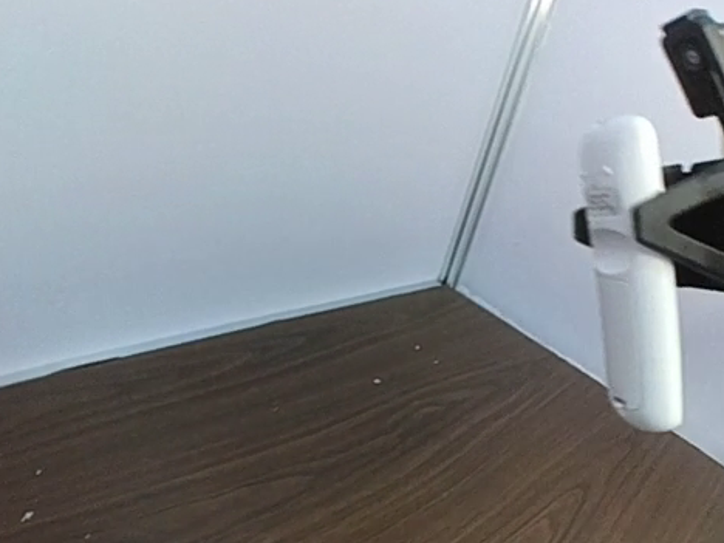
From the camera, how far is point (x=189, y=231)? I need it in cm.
59.2
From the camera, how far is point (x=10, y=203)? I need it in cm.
43.2
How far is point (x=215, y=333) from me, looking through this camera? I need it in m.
0.636
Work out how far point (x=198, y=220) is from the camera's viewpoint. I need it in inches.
23.4
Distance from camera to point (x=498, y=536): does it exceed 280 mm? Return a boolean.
true
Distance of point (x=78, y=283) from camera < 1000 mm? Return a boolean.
true
